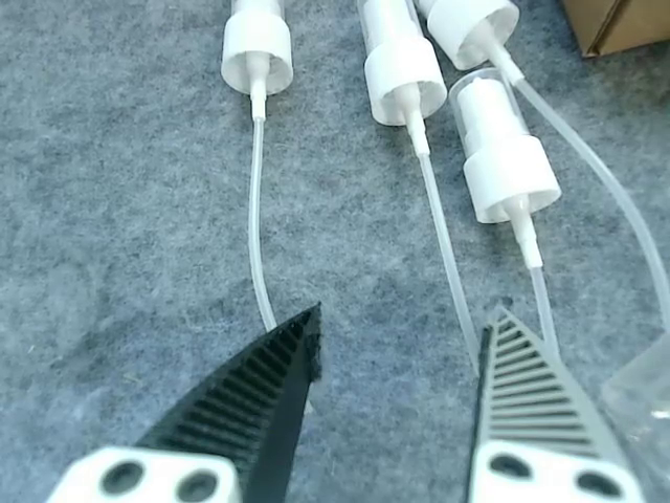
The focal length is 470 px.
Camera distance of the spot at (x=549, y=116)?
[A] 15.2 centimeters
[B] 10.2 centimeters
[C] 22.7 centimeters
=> A
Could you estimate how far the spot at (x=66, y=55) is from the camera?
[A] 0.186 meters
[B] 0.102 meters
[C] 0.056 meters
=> A
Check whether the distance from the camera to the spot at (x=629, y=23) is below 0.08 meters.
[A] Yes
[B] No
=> B
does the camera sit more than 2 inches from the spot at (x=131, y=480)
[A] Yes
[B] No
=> A
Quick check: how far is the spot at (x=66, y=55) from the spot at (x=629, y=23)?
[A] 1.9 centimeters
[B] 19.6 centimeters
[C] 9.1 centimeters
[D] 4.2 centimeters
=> B
